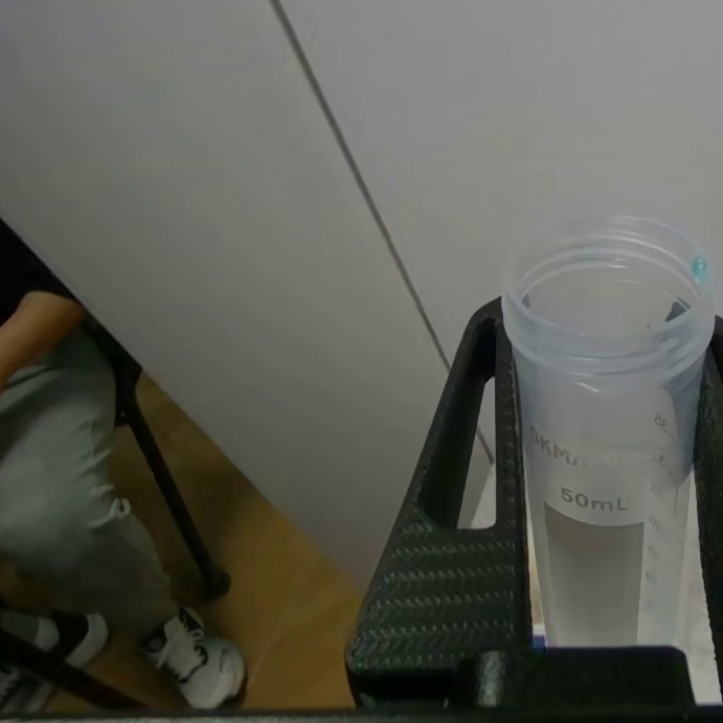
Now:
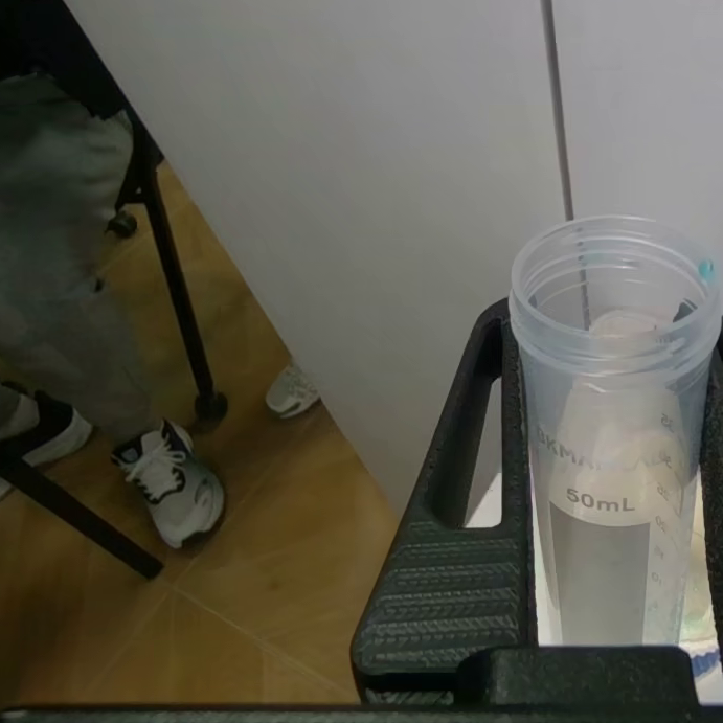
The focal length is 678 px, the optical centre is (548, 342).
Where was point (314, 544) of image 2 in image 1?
[336, 685]
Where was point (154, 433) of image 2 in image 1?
[173, 620]
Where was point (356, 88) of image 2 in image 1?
[331, 363]
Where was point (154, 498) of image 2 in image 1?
[183, 677]
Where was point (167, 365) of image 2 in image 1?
[170, 556]
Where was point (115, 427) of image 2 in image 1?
[140, 622]
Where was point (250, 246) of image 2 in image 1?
[259, 455]
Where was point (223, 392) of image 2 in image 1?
[225, 572]
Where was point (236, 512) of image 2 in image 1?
[257, 671]
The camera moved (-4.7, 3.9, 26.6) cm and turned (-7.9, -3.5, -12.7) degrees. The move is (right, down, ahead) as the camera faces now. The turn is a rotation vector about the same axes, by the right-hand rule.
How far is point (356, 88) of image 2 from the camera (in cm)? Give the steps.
Same point in image 1: (331, 363)
Lens distortion: small
Without the rotation = (331, 363) rotated by (7.9, 3.5, 12.7) degrees = (385, 227)
Shift in y = 227 − 88 = 139 px
Pixels from centre = 227 − 342 = -115 px
Depth = (focal length × move down − pixels from centre × move ahead) ÷ shift = (678 × 3.9 − (-115) × 26.6) ÷ 139 = (2644.2 − (-3059)) ÷ 139 = 5703.2 ÷ 139 = 41.0 cm
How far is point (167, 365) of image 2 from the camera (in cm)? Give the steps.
Same point in image 1: (170, 556)
Lens distortion: small
Without the rotation = (170, 556) rotated by (7.9, 3.5, 12.7) degrees = (205, 375)
Shift in x = 205 − 167 = 38 px
Pixels from centre = 205 − 548 = -343 px
Depth = (focal length × move right − pixels from centre × move ahead) ÷ shift = (678 × (-4.7) − (-343) × 26.6) ÷ 38 = (-3186.6 − (-9123.8)) ÷ 38 = 5937.2 ÷ 38 = 156.2 cm
